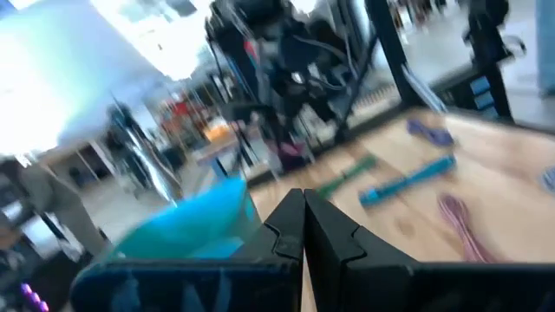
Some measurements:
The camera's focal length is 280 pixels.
The spot at (x=176, y=46) sits 189.0 in from the camera.
From the viewpoint of this photo, the spot at (x=403, y=55) is 28.1 in away.
Comparing the spot at (x=129, y=243) with the spot at (x=490, y=201), the object at greater depth is the spot at (x=129, y=243).
Depth-wise, of the spot at (x=94, y=97) and the spot at (x=135, y=269), the nearer is the spot at (x=135, y=269).
The spot at (x=499, y=289) appears at a camera distance of 1.4 in.
The direct distance between the spot at (x=135, y=269) and the spot at (x=94, y=97) works out to 22.4 in.
